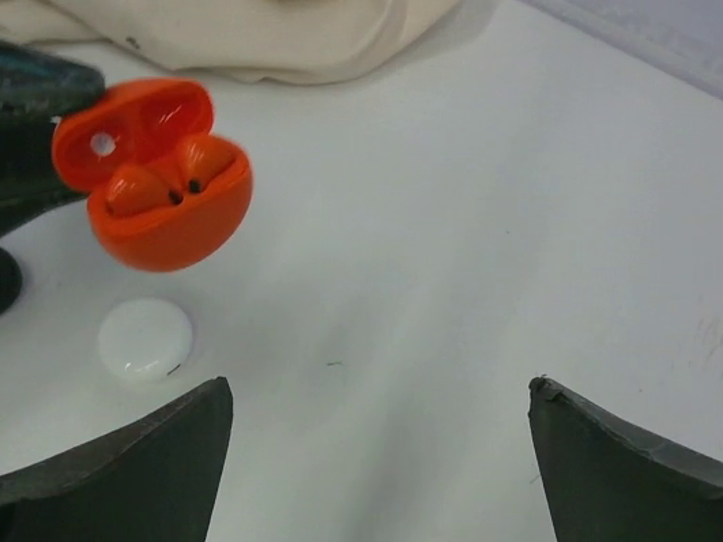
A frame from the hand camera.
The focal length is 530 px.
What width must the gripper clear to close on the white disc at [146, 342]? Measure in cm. about 4.8 centimeters
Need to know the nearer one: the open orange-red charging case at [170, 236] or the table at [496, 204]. the open orange-red charging case
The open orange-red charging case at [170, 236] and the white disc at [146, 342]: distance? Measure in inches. about 6.0 inches
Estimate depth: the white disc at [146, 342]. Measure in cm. about 28.1 centimeters
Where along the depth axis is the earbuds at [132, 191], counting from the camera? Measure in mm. about 139 millimeters
